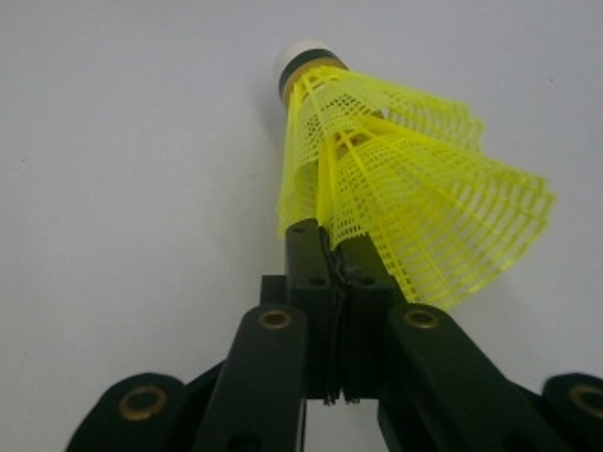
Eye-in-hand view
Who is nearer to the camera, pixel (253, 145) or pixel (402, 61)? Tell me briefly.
The closer one is pixel (253, 145).
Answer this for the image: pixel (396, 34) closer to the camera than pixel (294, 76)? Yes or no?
No.
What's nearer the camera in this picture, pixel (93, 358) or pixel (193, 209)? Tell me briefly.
Pixel (93, 358) is closest.
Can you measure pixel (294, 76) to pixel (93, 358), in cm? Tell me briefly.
11.0 cm or so.
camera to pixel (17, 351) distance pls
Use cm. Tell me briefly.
Its depth is about 12.0 cm.
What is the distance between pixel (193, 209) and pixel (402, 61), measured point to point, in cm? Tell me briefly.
About 11.9 cm.
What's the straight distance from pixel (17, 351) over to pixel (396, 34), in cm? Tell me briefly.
Roughly 19.9 cm in a straight line.
